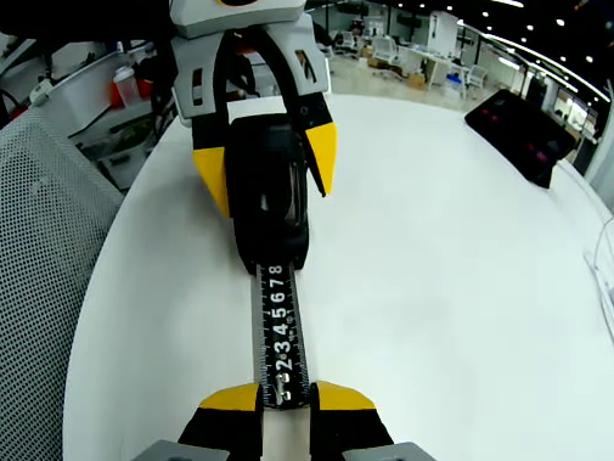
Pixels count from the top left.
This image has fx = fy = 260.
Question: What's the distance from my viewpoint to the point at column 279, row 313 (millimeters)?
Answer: The depth is 135 millimetres.

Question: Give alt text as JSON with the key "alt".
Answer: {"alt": "Two grippers with yellow-tipped fingers around a black tape measure pulled out over a white table in an office-like room"}

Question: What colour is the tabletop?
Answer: White

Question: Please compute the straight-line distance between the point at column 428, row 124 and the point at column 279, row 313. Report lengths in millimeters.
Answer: My estimate is 410 millimetres.

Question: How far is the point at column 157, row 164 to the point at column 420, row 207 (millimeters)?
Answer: Approximately 304 millimetres.

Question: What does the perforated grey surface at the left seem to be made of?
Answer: Mesh, perhaps fabric or plastic

